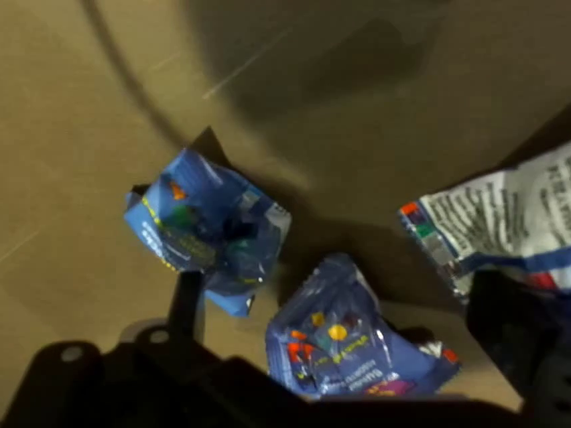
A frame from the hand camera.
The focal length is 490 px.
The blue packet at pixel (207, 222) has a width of 5.1 centimeters.
